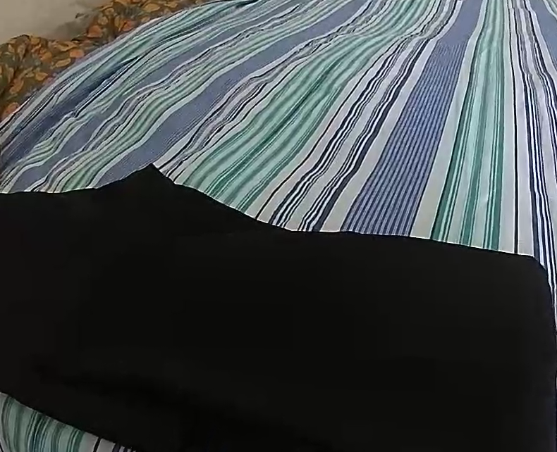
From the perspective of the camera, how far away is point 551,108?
0.452 metres

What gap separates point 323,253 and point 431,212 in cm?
11.7

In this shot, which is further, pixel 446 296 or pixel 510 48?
pixel 510 48

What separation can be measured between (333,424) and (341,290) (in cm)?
7.8

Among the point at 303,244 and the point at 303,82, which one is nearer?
the point at 303,244

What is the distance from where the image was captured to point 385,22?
2.995ft

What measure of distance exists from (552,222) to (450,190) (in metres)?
0.090

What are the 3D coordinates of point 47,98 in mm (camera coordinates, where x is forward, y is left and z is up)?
(775, 479, 283)

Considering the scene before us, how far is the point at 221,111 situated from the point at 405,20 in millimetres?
581

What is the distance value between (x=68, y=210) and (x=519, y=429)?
421 millimetres

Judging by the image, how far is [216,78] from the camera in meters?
0.693

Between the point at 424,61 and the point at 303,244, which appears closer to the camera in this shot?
the point at 303,244

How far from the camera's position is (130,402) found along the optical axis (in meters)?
0.209

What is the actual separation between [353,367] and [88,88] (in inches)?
33.43

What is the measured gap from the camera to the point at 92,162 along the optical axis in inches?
21.73

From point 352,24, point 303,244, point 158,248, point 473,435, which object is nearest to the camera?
point 473,435

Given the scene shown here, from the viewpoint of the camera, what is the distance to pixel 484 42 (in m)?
0.704

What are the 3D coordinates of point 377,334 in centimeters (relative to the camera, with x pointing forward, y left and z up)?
(20.2, -4.8, -5.2)

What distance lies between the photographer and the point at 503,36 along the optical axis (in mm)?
744

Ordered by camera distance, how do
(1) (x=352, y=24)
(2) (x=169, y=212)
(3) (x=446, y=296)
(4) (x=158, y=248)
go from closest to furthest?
(3) (x=446, y=296) < (4) (x=158, y=248) < (2) (x=169, y=212) < (1) (x=352, y=24)

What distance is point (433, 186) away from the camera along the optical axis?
35.4cm

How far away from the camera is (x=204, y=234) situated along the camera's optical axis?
30.8 cm

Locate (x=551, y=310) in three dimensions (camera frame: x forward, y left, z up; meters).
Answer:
(0.199, -0.148, -0.041)
